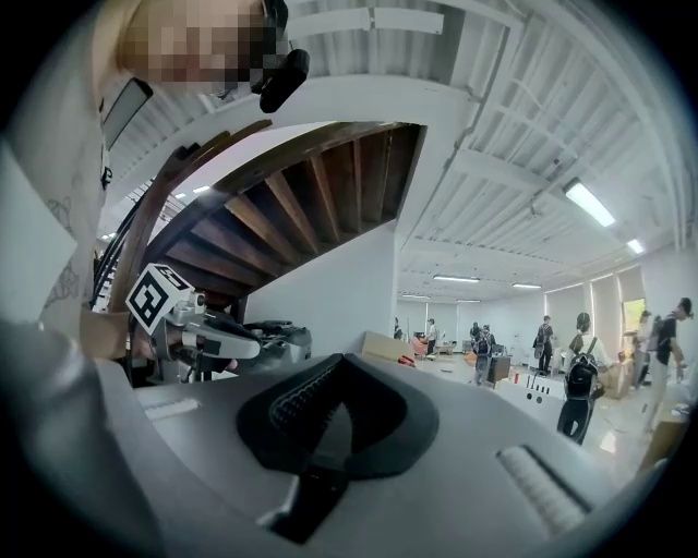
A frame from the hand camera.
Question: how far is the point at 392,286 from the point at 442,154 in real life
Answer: Approximately 134 cm

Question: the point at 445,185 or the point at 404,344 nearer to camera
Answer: The point at 445,185

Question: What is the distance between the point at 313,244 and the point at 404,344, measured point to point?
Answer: Approximately 142 cm

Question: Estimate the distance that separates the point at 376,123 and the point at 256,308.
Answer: Approximately 211 cm

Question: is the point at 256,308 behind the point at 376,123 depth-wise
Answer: Yes

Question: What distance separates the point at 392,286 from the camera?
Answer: Approximately 182 cm

